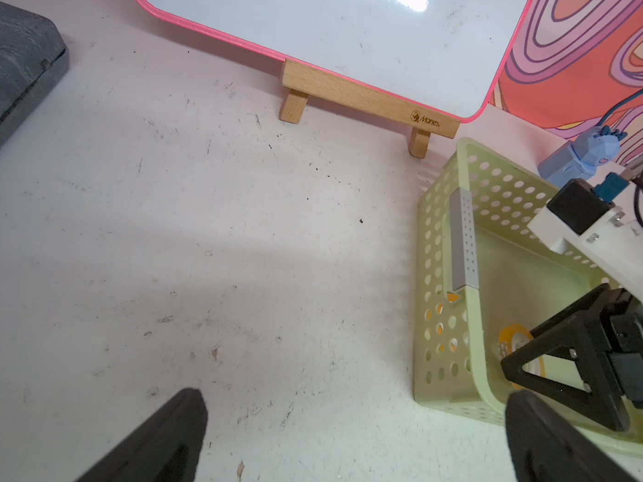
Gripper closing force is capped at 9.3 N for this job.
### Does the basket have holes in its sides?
Yes, round ones

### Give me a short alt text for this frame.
A scuffed pale tabletop with a pale green basket on the right and a small board on a wooden stand at the back.

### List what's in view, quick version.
A green plastic basket, a pink-edged whiteboard on a wooden stand, a dark grey block, a black gripper-like part, a roll with some yellow-orange, a blue part with a cable, and a patterned orange and pink backdrop.

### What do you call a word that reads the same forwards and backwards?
It's called a palindrome, like "level".

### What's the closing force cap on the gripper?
9.3 N

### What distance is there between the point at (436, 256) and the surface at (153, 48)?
About 30.9 cm.

